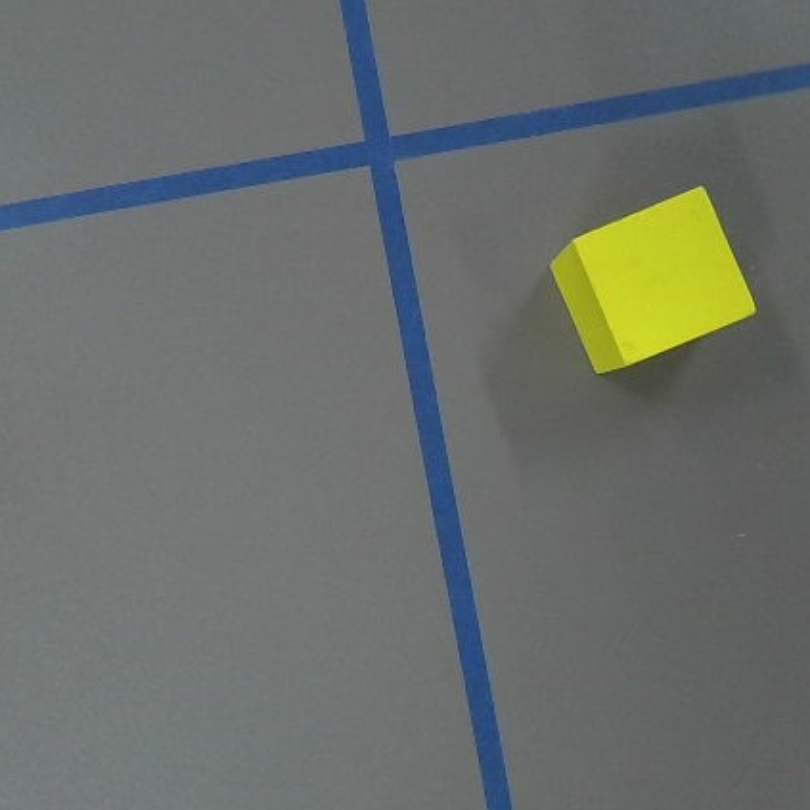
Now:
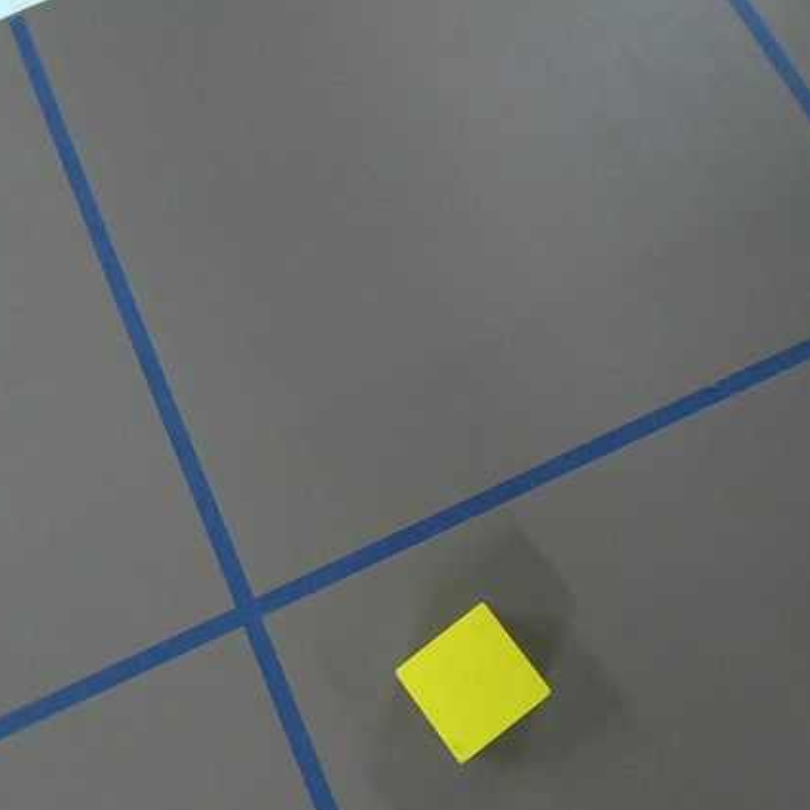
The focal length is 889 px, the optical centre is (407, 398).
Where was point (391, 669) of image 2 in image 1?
[537, 260]
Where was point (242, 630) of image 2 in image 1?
[367, 170]
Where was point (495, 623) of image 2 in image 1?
[710, 214]
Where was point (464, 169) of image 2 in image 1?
out of view
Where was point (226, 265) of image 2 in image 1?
out of view
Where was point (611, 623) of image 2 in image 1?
[808, 275]
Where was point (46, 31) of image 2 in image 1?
out of view
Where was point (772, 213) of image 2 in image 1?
out of view
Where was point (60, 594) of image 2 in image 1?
[149, 67]
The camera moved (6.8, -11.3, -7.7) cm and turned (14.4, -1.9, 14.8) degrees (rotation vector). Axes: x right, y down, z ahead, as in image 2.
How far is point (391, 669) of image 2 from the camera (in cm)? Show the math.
In image 1: (537, 260)
Lens distortion: small
Without the rotation = (537, 260) rotated by (-14.4, 1.9, -14.8) degrees = (555, 450)
Shift in y = 450 - 669 = -219 px
Pixels from centre = 450 - 398 = 52 px
Depth = (focal length * move down - pixels from centre * move ahead) / shift = (889 * (-11.3) - 52 * (-7.7)) / (-219) = (-10045.7 - (-400.4)) / (-219) = -9645.3 / (-219) = 44.0 cm
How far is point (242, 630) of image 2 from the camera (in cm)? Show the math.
In image 1: (367, 170)
Lens distortion: small
Without the rotation = (367, 170) rotated by (-14.4, 1.9, -14.8) degrees = (370, 409)
Shift in y = 409 - 630 = -221 px
Pixels from centre = 409 - 398 = 11 px
Depth = (focal length * move down - pixels from centre * move ahead) / shift = (889 * (-11.3) - 11 * (-7.7)) / (-221) = (-10045.7 - (-84.7)) / (-221) = -9961 / (-221) = 45.1 cm
